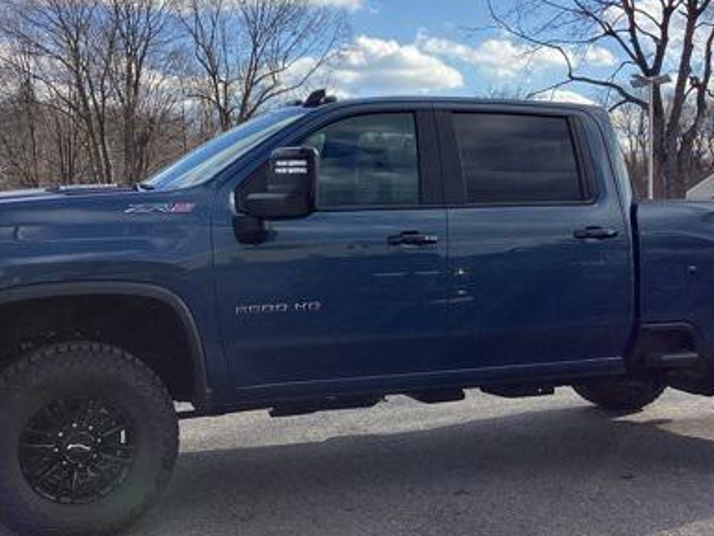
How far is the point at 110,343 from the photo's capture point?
5.10m

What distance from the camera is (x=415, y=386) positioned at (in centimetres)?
524

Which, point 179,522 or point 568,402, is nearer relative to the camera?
point 179,522

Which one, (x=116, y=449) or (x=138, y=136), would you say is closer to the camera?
(x=116, y=449)

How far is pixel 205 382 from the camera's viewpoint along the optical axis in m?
4.86

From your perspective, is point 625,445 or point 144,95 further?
point 144,95

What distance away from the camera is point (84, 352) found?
186 inches

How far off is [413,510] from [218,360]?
4.35 feet

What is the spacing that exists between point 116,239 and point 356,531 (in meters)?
1.81

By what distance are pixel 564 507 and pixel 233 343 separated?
6.38 ft

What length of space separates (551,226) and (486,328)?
66 cm

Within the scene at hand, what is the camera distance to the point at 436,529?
497cm

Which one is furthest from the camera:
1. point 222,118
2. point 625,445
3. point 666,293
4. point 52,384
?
point 222,118

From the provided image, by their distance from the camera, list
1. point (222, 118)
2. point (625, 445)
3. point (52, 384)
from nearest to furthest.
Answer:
point (52, 384), point (625, 445), point (222, 118)

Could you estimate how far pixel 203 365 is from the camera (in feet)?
15.9

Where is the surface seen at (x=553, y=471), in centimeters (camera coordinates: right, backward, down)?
(116, -604, 120)

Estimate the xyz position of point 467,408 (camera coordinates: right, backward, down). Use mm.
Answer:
(871, -8022, 1101)

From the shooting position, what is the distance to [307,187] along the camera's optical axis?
474 cm

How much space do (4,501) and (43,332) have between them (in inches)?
32.1

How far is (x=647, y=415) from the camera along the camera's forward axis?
7.58 metres

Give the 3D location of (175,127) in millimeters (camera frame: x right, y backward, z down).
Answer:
(-9811, -55000, -7613)

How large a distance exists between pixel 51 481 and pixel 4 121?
62.0 metres

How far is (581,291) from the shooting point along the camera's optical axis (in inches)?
214
